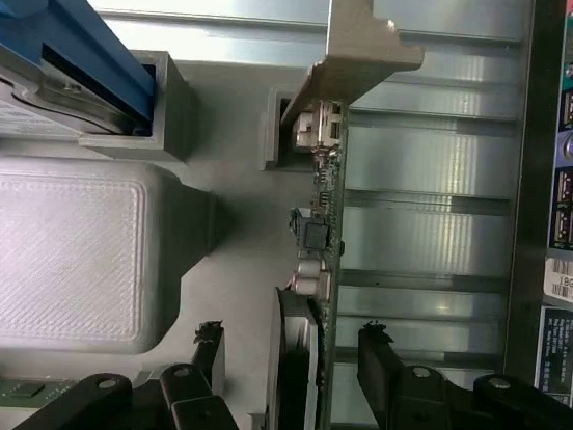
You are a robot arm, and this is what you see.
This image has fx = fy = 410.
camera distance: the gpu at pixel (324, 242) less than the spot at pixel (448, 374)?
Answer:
yes
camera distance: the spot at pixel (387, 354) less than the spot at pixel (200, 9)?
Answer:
yes
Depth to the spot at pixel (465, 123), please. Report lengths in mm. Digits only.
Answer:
204
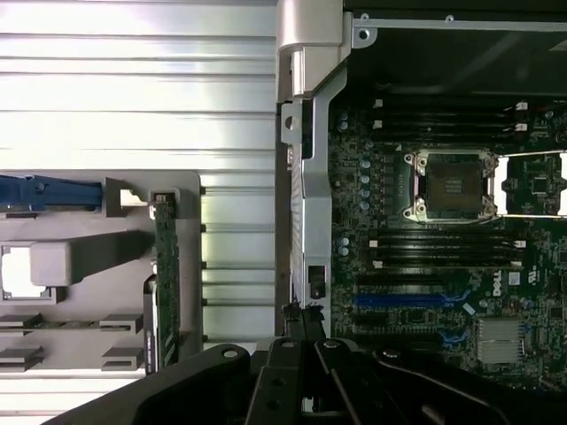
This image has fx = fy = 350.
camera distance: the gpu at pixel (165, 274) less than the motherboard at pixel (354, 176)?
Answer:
yes
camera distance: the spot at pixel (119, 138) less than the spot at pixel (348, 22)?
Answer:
no
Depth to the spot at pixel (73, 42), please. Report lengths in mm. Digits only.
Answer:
362
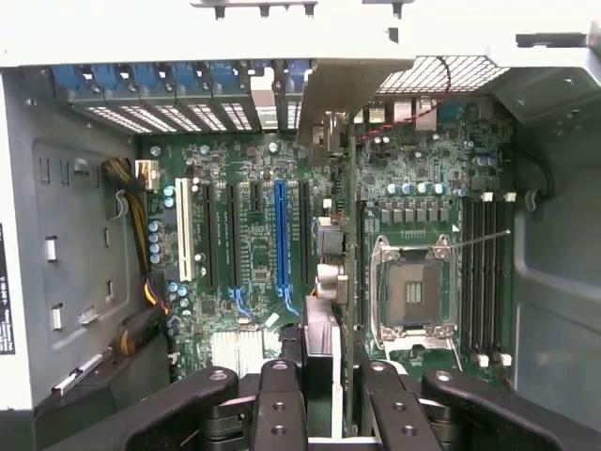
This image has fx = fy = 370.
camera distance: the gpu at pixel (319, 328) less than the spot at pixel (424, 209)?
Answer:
yes
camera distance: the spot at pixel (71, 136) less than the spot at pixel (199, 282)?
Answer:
yes
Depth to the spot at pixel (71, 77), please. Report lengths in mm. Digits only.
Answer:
194
